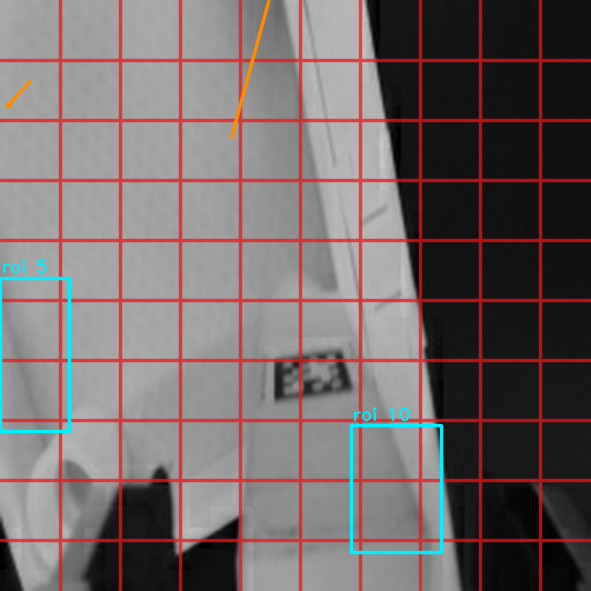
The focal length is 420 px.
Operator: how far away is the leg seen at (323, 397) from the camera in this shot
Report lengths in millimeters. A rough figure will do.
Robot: 104mm.
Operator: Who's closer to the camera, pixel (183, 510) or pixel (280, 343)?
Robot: Pixel (280, 343).
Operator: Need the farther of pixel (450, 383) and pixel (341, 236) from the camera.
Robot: Pixel (450, 383).
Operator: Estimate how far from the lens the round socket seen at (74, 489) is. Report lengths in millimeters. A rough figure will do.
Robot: 194mm.
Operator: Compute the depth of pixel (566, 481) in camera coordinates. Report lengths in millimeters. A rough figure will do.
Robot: 208mm.
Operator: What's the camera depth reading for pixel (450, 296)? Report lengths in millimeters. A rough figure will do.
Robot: 194mm.
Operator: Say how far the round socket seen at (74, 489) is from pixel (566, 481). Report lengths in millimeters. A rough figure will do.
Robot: 237mm.
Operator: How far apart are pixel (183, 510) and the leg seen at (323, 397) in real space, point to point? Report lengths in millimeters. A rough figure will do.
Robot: 102mm.
